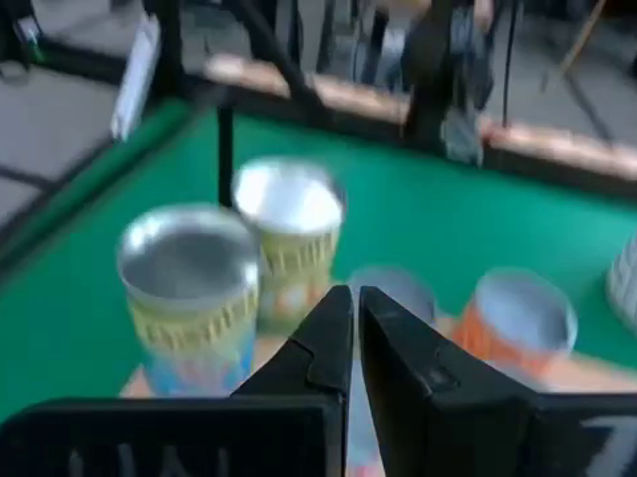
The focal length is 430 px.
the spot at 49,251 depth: 37.5 centimeters
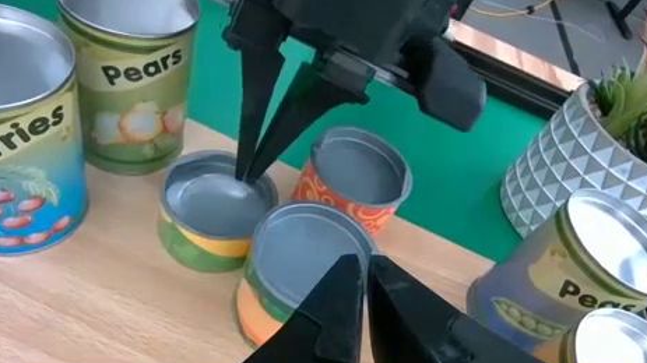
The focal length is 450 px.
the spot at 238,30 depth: 20.2 centimeters
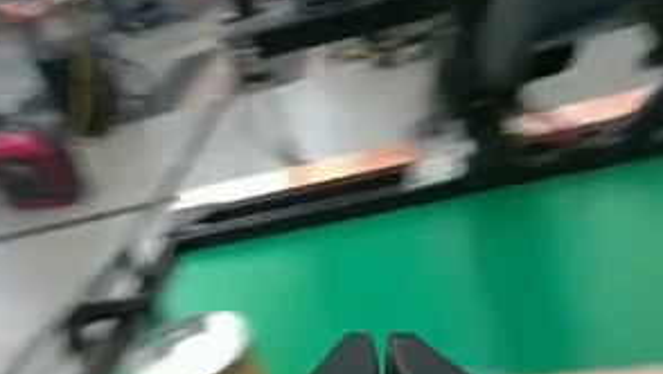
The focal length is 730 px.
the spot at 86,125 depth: 468.6 centimeters
